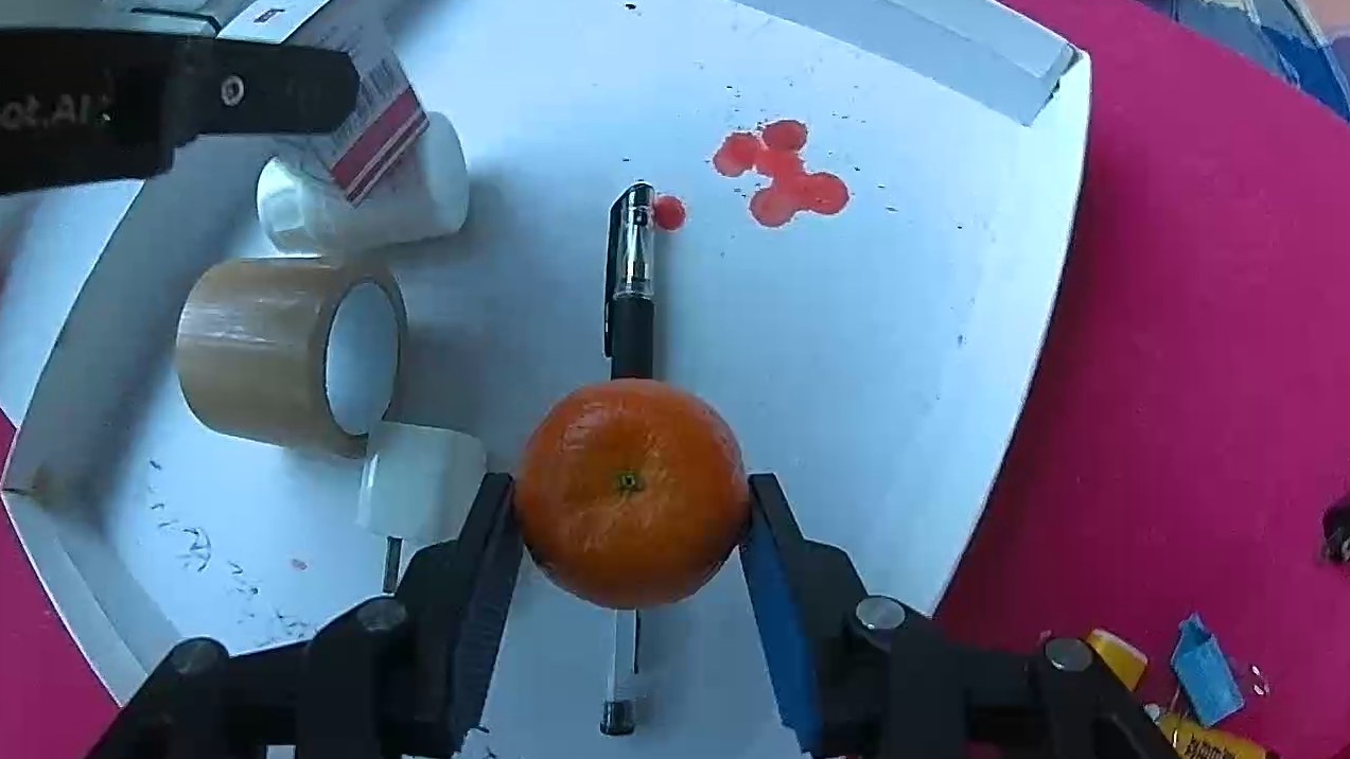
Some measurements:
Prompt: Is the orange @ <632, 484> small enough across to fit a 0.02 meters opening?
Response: No.

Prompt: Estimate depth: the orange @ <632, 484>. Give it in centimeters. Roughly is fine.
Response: 10 centimeters.

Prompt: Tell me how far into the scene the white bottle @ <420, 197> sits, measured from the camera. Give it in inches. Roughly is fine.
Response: 6 inches.

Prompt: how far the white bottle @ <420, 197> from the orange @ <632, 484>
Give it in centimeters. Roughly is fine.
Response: 10 centimeters.

